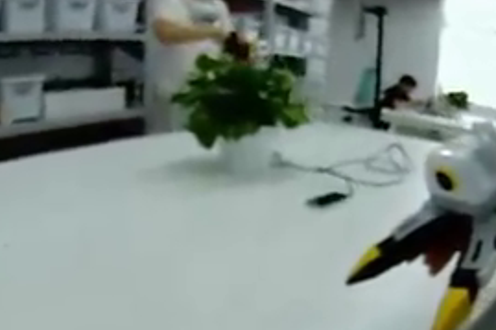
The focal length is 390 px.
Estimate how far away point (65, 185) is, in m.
0.889
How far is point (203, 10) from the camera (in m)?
1.789
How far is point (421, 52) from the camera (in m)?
4.550
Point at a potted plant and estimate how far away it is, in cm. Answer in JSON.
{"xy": [236, 98], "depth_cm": 92.9}
